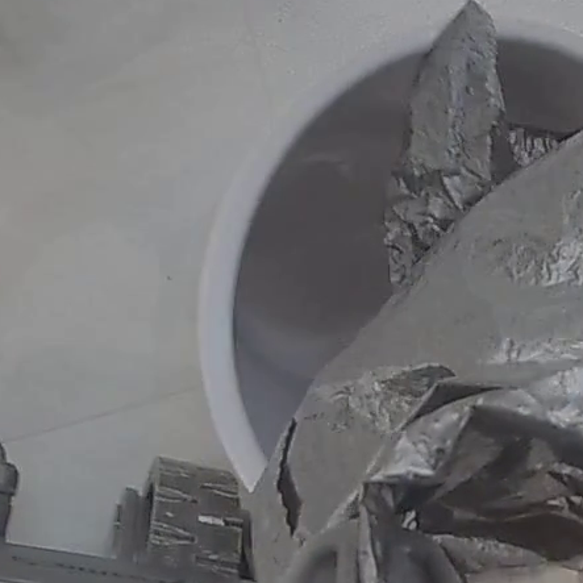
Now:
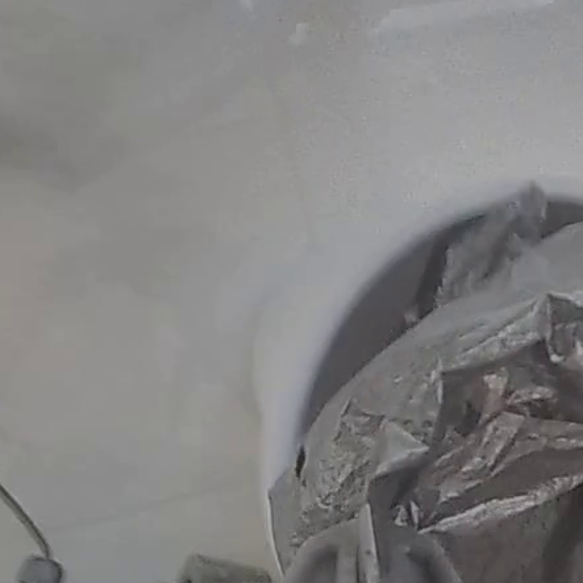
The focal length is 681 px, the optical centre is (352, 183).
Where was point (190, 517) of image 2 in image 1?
[153, 426]
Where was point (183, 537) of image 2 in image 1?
[145, 441]
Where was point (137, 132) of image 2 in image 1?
[97, 28]
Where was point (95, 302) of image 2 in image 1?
[54, 202]
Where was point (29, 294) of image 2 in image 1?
out of view
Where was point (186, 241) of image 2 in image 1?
[147, 139]
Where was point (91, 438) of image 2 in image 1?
[51, 344]
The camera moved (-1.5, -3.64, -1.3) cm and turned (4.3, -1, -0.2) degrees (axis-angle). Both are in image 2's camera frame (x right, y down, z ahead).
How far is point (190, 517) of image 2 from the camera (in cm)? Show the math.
Same point in image 1: (153, 426)
Lens distortion: too large to triangulate
Estimated depth ≈ 44.8 cm
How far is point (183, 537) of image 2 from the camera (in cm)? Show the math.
Same point in image 1: (145, 441)
Lens distortion: too large to triangulate
Estimated depth ≈ 44.5 cm
